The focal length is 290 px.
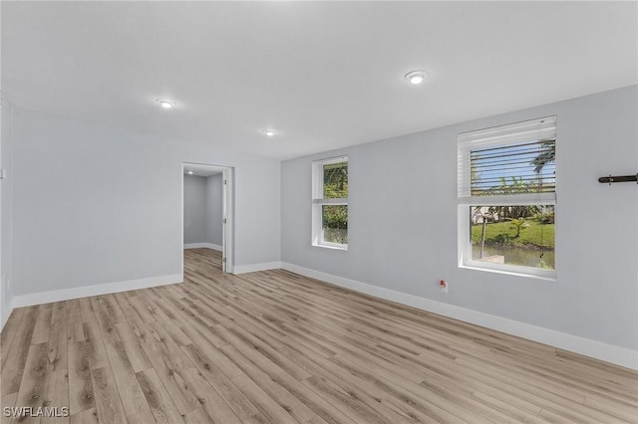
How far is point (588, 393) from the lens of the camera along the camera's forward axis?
204 cm

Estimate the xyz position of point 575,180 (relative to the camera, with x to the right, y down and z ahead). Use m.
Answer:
(2.39, -0.29, 2.67)

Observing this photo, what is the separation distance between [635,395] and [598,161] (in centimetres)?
185

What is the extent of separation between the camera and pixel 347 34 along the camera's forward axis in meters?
1.83

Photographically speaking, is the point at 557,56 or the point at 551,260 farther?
the point at 551,260

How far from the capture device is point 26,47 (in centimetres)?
205

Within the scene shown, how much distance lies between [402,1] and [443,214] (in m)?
2.58

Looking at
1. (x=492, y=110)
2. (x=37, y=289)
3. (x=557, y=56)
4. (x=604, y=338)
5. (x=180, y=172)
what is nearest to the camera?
(x=557, y=56)

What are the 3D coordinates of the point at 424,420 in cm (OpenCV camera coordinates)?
(65, 128, 176)

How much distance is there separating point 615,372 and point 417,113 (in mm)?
2861

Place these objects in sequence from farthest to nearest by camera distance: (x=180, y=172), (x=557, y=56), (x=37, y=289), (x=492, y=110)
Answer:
(x=180, y=172) > (x=37, y=289) > (x=492, y=110) > (x=557, y=56)

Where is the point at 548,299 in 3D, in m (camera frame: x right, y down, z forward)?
(2.24, 0.85, 2.79)

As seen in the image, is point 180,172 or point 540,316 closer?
point 540,316

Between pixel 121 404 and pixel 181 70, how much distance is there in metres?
2.46

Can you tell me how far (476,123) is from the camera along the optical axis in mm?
3303

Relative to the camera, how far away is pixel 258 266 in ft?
19.6

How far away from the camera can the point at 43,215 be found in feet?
12.3

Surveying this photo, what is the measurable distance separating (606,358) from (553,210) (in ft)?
4.44

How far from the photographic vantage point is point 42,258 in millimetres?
3760

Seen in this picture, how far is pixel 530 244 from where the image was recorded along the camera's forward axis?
3.04 m

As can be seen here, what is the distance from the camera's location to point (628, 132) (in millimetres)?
2420

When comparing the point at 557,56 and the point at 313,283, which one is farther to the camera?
the point at 313,283

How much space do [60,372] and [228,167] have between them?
405 centimetres
